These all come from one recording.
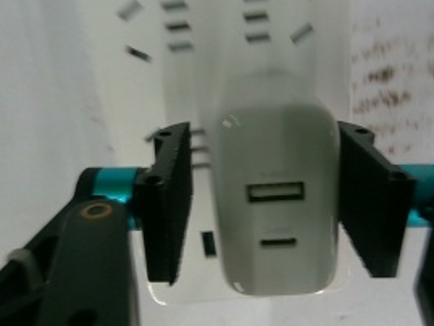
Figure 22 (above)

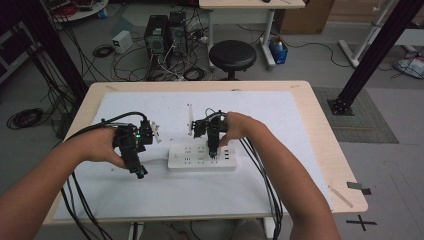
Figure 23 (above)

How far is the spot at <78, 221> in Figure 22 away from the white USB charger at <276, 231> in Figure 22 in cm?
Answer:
5.0
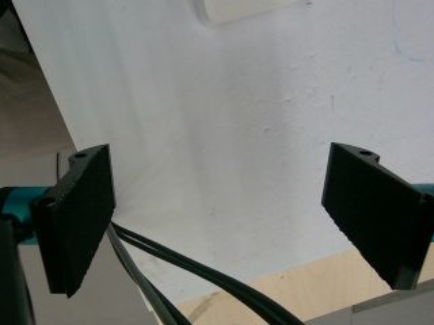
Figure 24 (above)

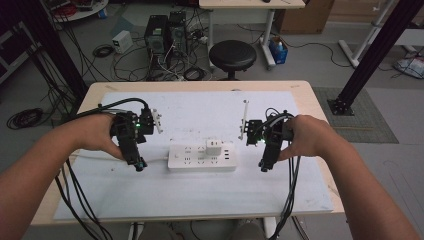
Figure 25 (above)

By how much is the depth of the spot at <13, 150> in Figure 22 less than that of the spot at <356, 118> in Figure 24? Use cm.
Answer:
13.9
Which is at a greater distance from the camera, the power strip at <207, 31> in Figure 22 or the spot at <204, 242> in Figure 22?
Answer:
spot at <204, 242> in Figure 22
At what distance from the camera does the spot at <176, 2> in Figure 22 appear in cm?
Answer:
10.9
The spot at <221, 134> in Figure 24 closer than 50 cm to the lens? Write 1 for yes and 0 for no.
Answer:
1
